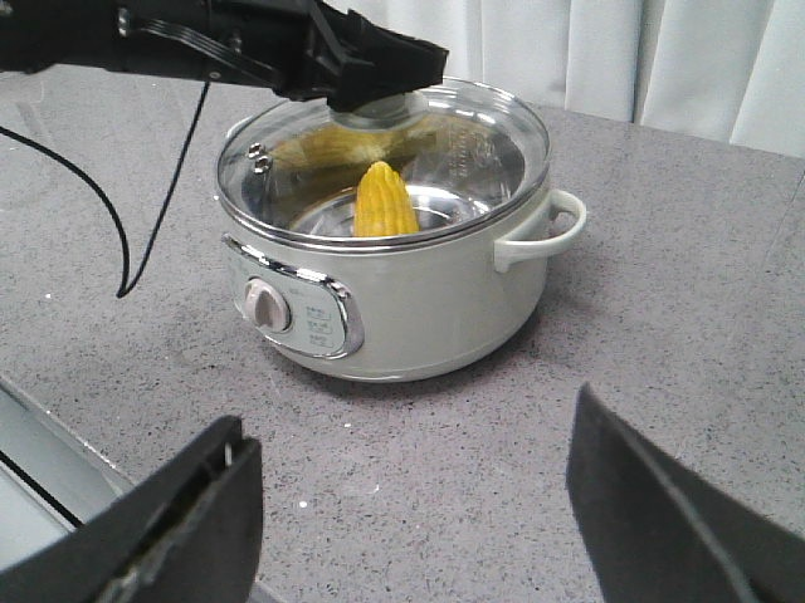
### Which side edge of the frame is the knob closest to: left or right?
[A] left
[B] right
A

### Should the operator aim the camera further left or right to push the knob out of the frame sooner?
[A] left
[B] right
B

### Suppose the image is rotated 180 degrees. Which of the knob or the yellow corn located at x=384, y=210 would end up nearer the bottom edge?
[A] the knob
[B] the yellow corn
B

